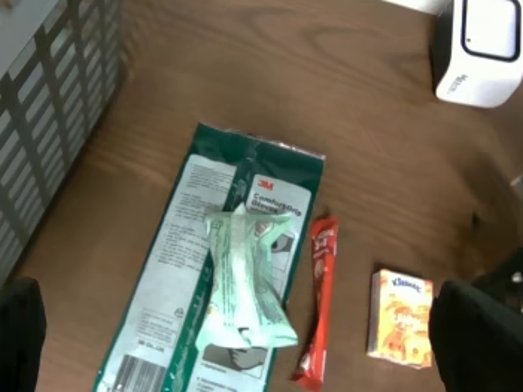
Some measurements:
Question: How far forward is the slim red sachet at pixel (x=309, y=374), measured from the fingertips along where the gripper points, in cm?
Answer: Around 20.1 centimeters

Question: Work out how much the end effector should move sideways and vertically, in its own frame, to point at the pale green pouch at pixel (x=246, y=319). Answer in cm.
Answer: 1.1 centimeters right, 23.4 centimeters down

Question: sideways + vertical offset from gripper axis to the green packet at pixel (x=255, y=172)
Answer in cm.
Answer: 2.3 centimeters right, 18.0 centimeters down

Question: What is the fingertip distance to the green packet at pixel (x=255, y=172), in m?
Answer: Around 0.401 meters

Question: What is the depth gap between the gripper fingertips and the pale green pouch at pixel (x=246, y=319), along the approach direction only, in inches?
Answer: Around 8.4 inches

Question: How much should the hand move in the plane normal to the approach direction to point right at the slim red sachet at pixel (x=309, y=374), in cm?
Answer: 6.3 centimeters right, 28.3 centimeters down

